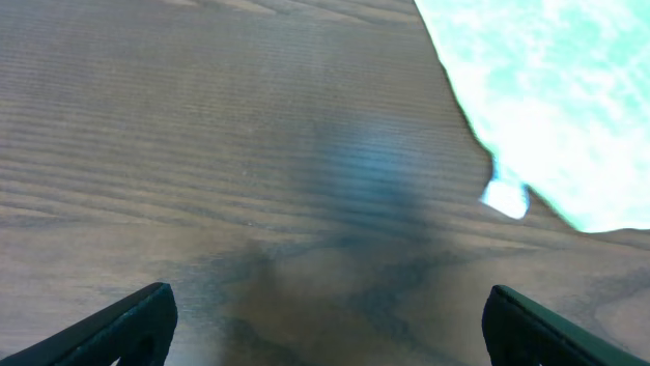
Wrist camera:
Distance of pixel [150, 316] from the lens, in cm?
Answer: Estimated at 8.4 cm.
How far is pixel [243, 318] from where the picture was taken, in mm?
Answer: Depth: 161 mm.
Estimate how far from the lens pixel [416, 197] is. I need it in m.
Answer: Roughly 0.199 m from the viewpoint.
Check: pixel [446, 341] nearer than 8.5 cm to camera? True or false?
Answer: false
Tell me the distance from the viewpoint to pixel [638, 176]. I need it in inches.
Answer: It's about 8.7 in away.
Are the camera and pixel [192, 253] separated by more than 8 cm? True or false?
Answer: true
